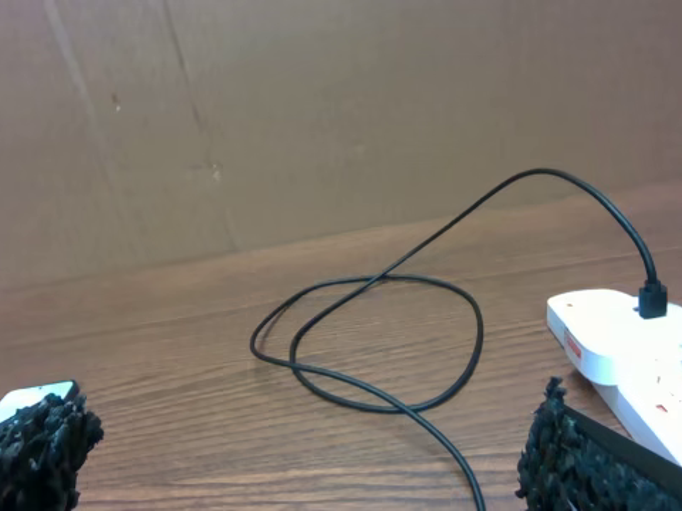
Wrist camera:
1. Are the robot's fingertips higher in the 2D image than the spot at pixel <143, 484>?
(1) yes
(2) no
1
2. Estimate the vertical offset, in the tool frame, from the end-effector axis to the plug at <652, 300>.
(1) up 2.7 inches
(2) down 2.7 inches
2
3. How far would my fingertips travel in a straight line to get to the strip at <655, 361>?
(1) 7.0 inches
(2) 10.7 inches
2
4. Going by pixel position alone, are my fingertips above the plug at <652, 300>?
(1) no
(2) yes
1
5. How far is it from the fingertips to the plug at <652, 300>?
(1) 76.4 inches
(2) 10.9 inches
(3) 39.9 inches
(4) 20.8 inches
2
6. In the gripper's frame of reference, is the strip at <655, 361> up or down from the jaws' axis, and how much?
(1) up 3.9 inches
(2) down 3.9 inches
2
